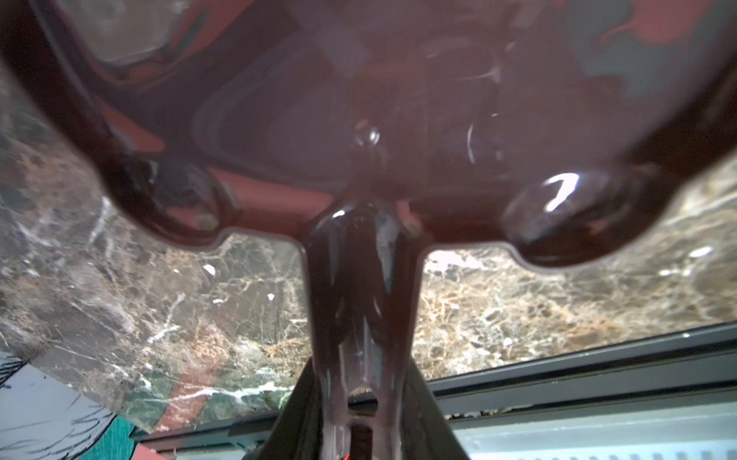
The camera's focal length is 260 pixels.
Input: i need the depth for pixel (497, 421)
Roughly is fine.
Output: 18 cm
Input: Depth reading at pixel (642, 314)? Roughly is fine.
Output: 11 cm
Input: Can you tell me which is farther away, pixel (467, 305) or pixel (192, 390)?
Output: Pixel (192, 390)
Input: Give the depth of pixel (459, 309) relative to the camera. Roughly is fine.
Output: 13 cm
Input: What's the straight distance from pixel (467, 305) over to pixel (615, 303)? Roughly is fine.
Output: 6 cm
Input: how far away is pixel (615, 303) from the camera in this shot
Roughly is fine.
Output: 11 cm
